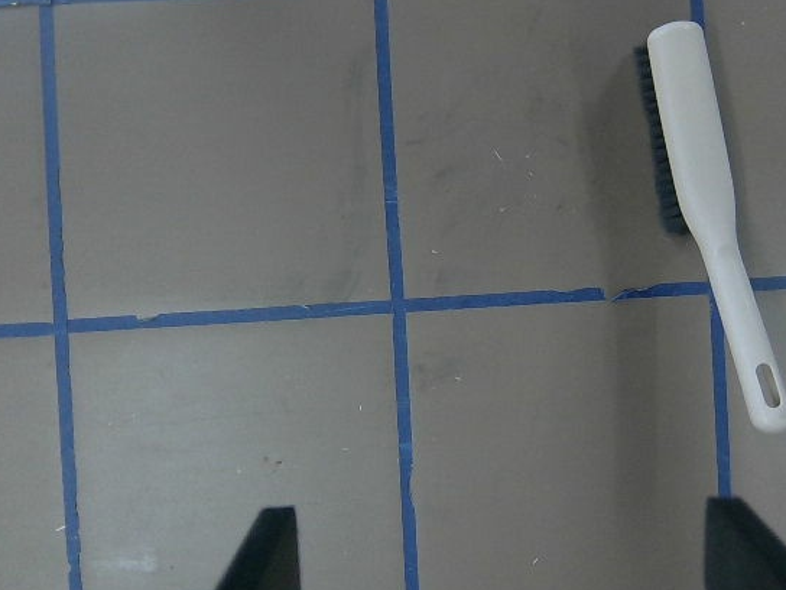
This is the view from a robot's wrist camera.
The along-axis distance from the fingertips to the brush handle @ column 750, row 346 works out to 0.264 m.
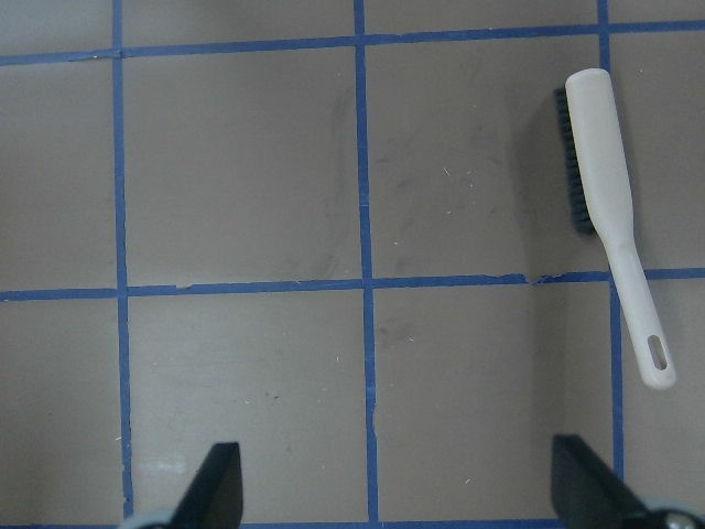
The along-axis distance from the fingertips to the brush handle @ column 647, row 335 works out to 0.250 m.
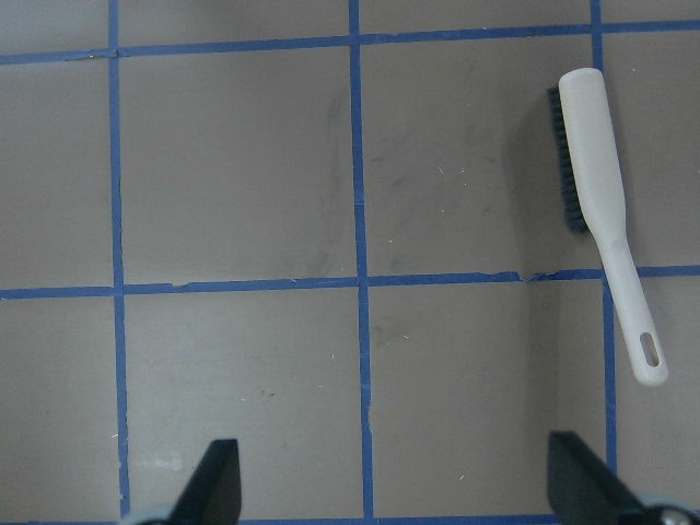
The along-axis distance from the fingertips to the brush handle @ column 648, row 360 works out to 0.247 m.
